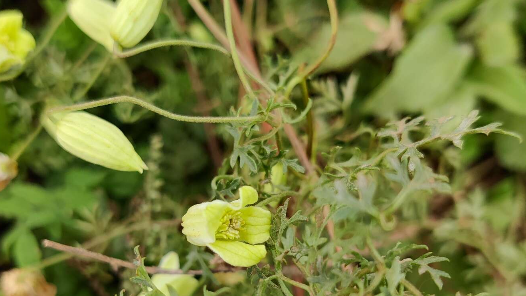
Q: I'd like to know the width of the broad green leaf located at (423, 73).
A: about 2.4 centimetres
Q: What does the small yellow flower located at (230, 228) measure across?
A: about 1.9 centimetres
